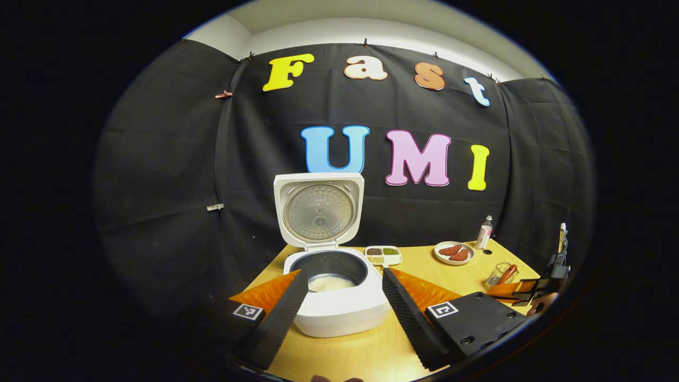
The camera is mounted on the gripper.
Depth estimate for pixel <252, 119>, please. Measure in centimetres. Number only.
73.0
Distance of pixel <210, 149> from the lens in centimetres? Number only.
69.0
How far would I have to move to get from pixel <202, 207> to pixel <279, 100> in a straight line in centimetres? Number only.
75.2
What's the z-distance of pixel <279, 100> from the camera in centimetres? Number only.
70.6
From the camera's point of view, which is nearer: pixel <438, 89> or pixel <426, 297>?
pixel <426, 297>
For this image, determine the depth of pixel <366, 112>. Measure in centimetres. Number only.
70.8
